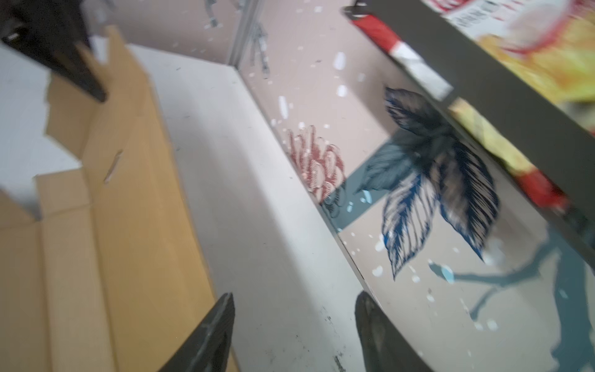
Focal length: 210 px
Prompt: As seen in the photo, which lies farther from the camera: the spot at [197, 49] or the spot at [337, 271]? Answer in JSON.
Response: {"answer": "spot at [197, 49]"}

Prompt: Figure out the depth difference between the spot at [287, 25] and the closer spot at [500, 46]
(Unit: inches) Answer in JSON.
Response: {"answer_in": 14.4}

Prompt: The spot at [500, 46] and the spot at [287, 25]: distance in inches? Answer in JSON.
Response: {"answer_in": 20.1}

Prompt: At what distance from the camera does the spot at [63, 59] appear in inches? Answer in JSON.
Response: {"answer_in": 7.7}

Prompt: please estimate depth for the spot at [471, 262]
(Unit: inches) Answer in JSON.
Response: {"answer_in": 14.0}

